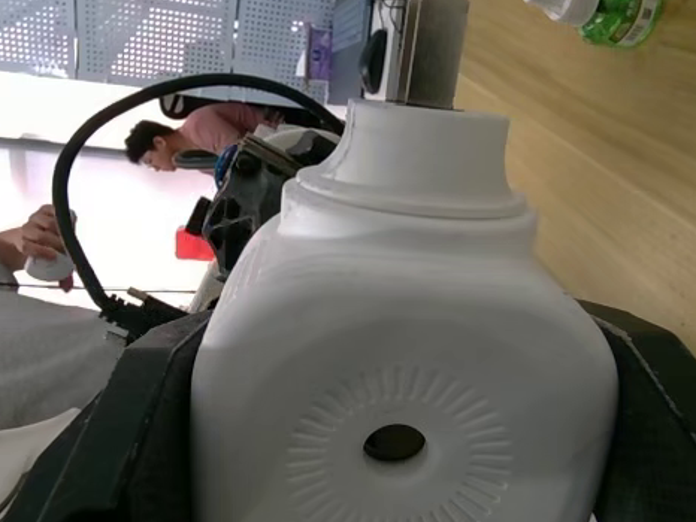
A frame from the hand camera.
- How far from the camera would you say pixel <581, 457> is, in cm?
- It's about 7.5 cm away.
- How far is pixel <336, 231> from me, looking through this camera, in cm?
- Pixel <336, 231> sits about 7.3 cm away.
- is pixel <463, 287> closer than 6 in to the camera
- yes
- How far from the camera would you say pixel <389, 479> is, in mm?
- About 78 mm.
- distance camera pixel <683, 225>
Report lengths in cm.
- Depth: 34.0 cm.
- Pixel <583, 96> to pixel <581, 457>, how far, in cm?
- Roughly 41.6 cm.
